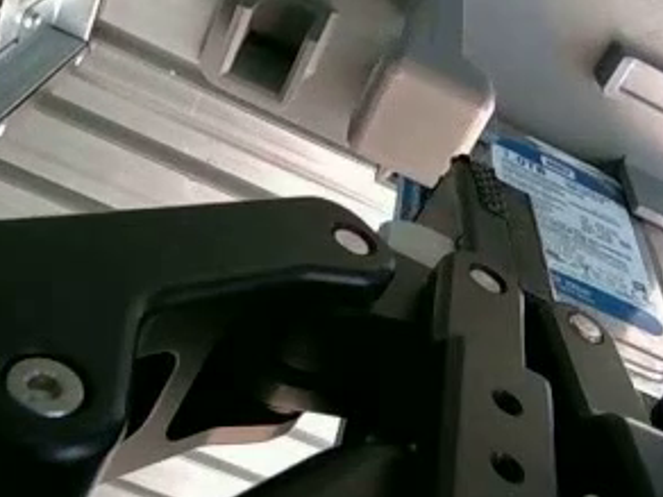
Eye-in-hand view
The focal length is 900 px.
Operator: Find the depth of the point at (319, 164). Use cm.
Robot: 38.3 centimeters.
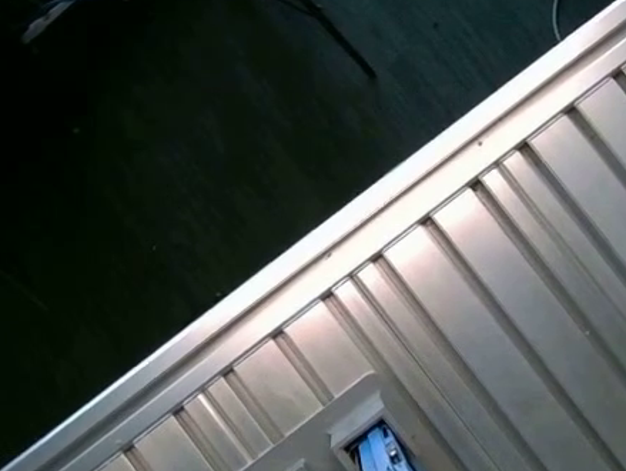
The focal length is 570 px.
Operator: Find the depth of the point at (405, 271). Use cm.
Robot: 35.3 centimeters.
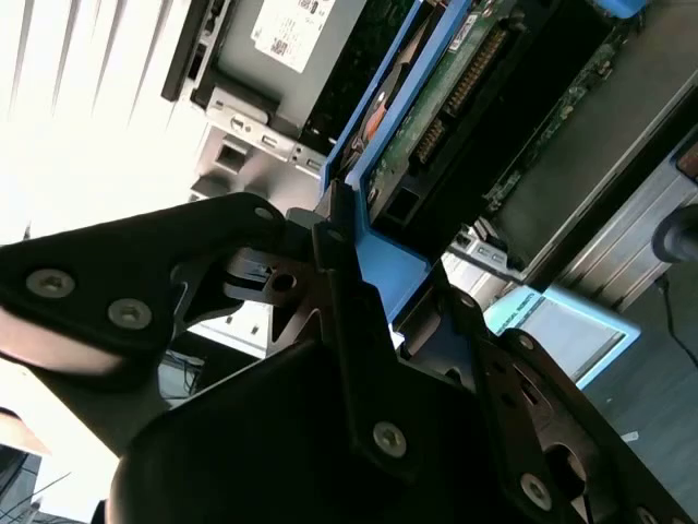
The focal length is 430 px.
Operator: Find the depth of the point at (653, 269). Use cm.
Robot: 58.5 centimeters.
